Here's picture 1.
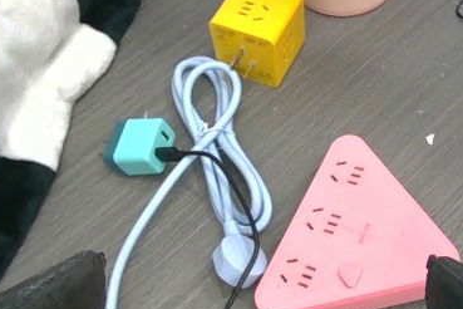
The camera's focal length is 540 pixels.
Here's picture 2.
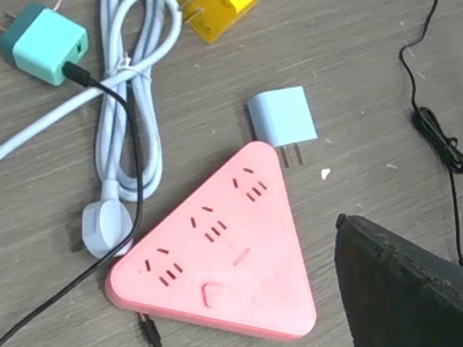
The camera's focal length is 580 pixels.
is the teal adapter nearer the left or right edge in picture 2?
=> left
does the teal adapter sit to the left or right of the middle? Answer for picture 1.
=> left
